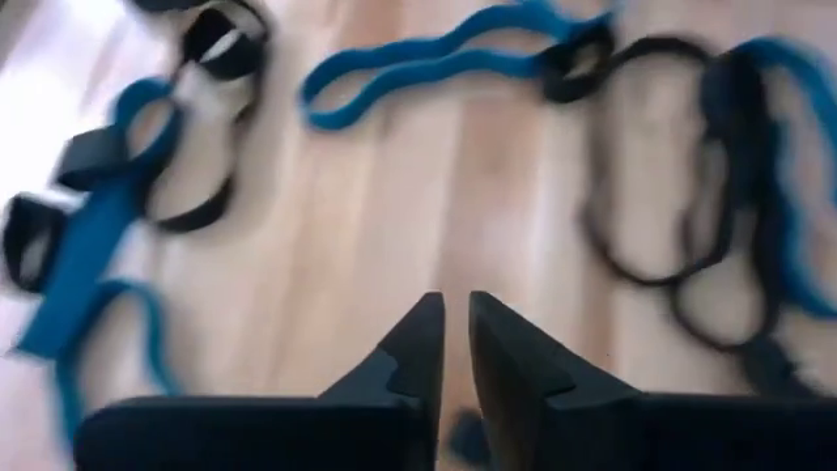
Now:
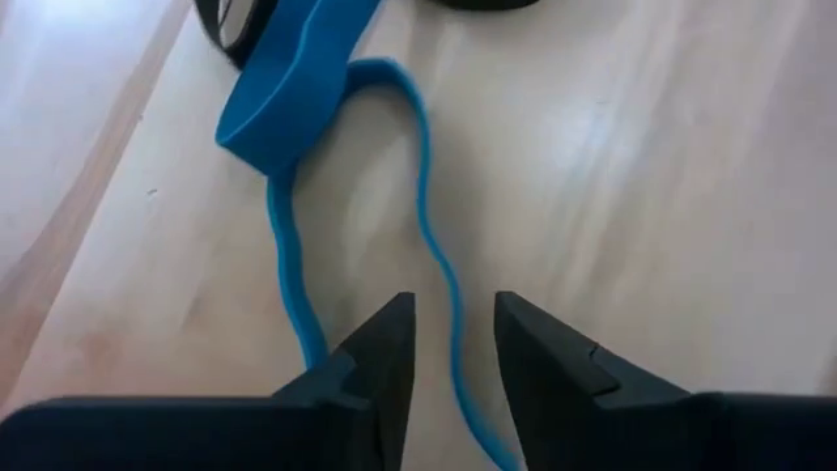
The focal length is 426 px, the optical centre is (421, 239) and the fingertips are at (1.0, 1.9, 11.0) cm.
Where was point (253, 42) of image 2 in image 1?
[44, 278]
